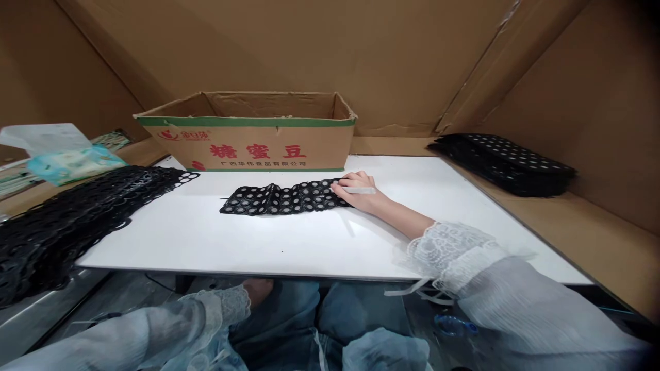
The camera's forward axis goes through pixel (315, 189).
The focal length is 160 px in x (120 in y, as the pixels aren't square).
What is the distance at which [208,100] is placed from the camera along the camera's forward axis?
1.658 feet

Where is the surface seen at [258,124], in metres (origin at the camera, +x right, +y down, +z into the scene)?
(-0.107, -0.161, 0.303)

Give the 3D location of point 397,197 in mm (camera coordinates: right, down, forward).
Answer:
(167, 24, 333)

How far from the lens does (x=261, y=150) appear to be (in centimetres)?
35.4

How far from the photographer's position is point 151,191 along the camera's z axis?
1.120 feet

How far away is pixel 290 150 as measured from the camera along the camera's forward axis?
34.9 centimetres

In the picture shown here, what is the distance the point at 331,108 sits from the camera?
20.70 inches

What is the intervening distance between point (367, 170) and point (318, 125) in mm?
204

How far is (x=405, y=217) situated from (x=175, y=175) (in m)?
0.517

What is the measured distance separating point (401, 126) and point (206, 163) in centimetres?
63.8

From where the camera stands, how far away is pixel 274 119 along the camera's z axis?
0.295 meters

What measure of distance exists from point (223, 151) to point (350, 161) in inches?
12.78

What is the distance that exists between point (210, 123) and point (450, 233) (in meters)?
0.447

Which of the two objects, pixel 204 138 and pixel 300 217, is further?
pixel 204 138

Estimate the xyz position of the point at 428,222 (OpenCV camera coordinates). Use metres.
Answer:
(0.165, 0.065, 0.237)

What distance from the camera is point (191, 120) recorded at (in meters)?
0.302

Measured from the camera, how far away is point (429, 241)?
20.7 centimetres

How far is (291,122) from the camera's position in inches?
11.71

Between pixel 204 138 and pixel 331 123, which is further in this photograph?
pixel 204 138

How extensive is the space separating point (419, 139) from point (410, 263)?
58.5 cm
